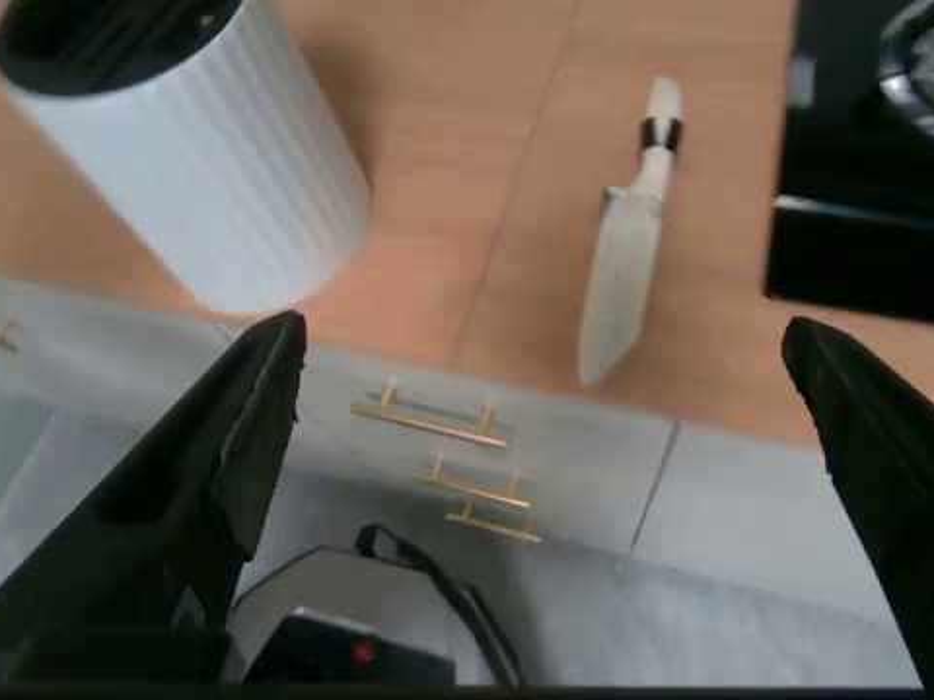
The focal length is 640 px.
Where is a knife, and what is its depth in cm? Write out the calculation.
Location: (625, 253)
Edge pixels: (599, 226), (659, 238)
Size in the image = √((659 − 599)² + (238 − 226)²) = 61 px
Actual size ≈ 4.0 cm
Distance from the camera = focal length × actual size / size in the image = 640 × 4.0 / 61 = 42.0 cm
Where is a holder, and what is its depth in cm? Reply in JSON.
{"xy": [203, 144], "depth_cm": 33.3}
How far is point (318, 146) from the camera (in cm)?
40.5
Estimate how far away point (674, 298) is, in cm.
40.6
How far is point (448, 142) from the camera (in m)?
0.482
